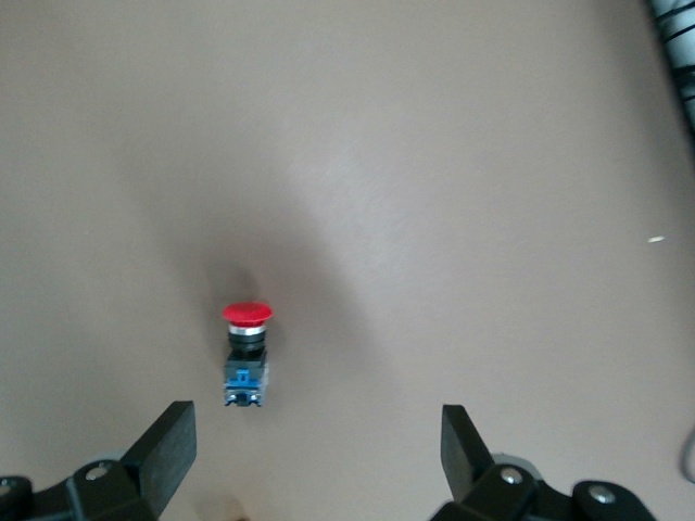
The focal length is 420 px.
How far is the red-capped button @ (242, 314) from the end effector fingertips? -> Something like 16.8 cm.
